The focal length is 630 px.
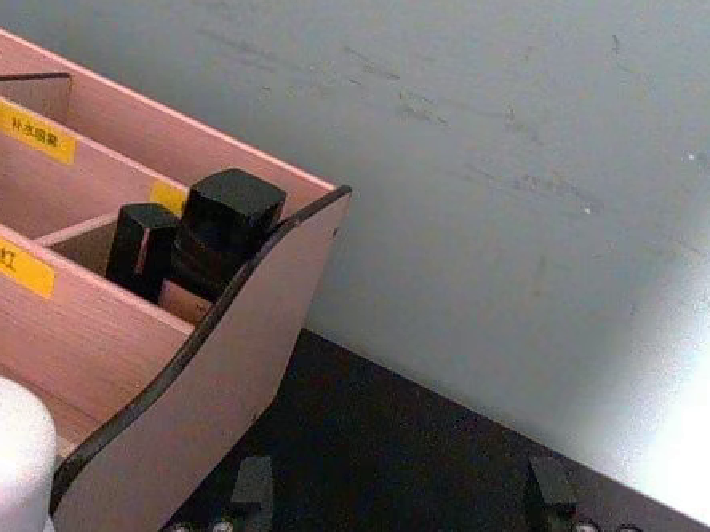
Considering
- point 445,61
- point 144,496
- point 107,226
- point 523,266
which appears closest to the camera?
point 144,496

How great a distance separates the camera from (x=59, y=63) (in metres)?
0.339

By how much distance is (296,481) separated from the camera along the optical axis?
32.2 cm

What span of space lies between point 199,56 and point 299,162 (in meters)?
0.096

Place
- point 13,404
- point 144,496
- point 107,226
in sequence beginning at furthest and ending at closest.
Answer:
point 107,226
point 144,496
point 13,404

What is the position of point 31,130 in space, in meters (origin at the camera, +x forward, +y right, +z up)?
(0.293, -0.149, 0.062)

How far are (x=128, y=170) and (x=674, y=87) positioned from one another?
0.943 ft

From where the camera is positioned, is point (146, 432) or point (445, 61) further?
point (445, 61)

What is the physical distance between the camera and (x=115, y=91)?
0.332 metres

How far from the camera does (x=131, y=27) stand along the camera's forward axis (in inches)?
16.86

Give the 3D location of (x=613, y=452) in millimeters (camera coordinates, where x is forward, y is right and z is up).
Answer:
(423, 177, -129)

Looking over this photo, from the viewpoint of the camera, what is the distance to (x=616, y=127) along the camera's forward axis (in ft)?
1.173

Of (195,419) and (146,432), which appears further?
(195,419)

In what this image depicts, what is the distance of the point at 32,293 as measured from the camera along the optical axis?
24.0 centimetres

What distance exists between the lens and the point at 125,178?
0.283 metres

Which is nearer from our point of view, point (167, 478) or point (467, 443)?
point (167, 478)

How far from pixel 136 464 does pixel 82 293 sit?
67 millimetres

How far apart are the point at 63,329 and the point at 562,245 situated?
285mm

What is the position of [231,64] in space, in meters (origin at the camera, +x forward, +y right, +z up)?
(0.416, -0.081, 0.132)

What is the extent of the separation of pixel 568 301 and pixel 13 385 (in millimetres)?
344

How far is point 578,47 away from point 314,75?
159 mm

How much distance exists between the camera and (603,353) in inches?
15.87

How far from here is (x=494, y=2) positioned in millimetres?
355
